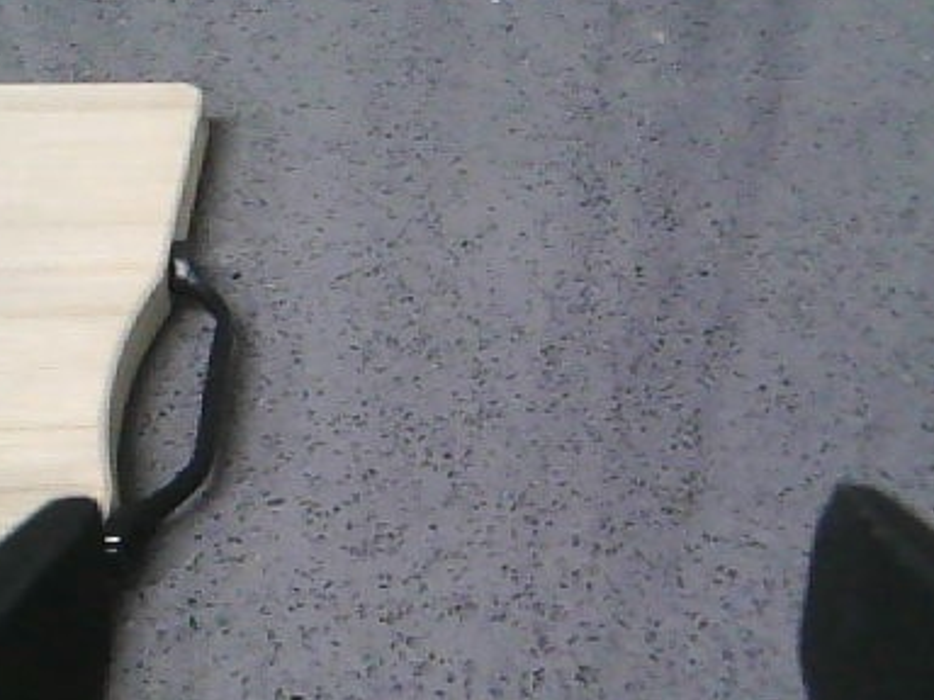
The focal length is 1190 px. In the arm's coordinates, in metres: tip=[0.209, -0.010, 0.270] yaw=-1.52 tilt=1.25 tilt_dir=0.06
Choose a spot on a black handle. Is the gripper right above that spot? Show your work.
Black handle: at (134, 521)
Where the gripper would land: below the picture
Gap right in the picture ≈ -0.088 m
Gap up in the picture ≈ 0.116 m
Picture right, in the arm's axes = (cos(yaw), sin(yaw)) = (cos(-1.52), sin(-1.52)) = (0.051, -0.999)
Picture up, in the arm's axes = (-sin(yaw), cos(yaw)) = (0.999, 0.051)
Move = gap right × picture right + gap up × picture up = -0.088 × (0.051, -0.999) + 0.116 × (0.999, 0.051) = (0.111, 0.094) m
Goal = tip + move = (0.209, -0.010) + (0.111, 0.094) = (0.320, 0.084) m
Length of the move = √(0.111² + 0.094²) = 0.145 m
Lined up (within 0.02 m)? 0.145 ≥ 0.02, so no
